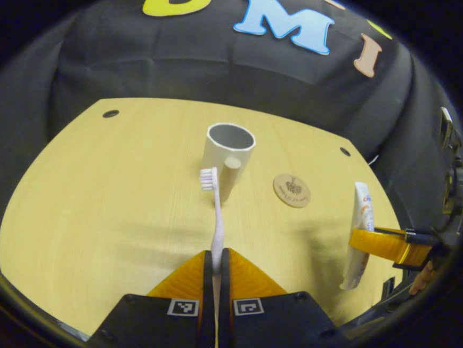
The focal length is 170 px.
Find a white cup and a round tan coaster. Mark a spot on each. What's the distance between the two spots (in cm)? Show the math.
White cup: at (231, 142), depth ≈ 29.5 cm
Round tan coaster: at (293, 191), depth ≈ 32.1 cm
Gap across the image ≈ 16.7 cm
Depth gap = 32.1 - 29.5 = 2.6 cm
Distance = √(gap across the image² + depth gap²) = √(16.7² + 2.6²) = 16.9 cm
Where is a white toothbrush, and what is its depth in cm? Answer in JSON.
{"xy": [217, 250], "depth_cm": 12.9}
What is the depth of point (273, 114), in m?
0.62
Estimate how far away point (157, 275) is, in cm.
18.5
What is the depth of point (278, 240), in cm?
24.5
